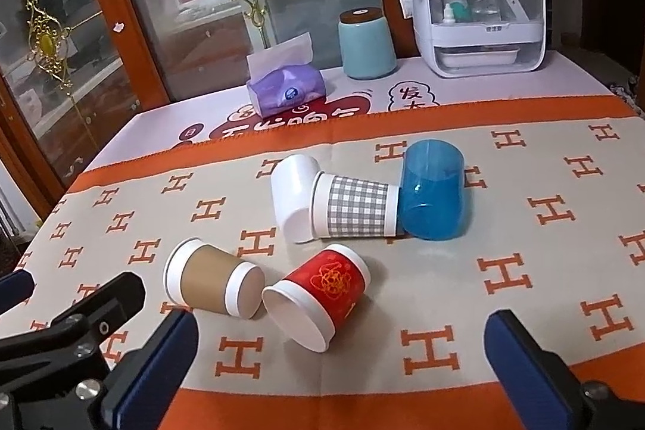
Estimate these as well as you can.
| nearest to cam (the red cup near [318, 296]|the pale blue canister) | The red cup |
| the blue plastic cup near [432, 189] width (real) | 3 inches |
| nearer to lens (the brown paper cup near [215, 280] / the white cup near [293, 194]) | The brown paper cup |
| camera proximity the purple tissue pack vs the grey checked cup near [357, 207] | The grey checked cup |
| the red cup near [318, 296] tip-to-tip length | 4 inches |
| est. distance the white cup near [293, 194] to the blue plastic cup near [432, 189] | 6 inches |
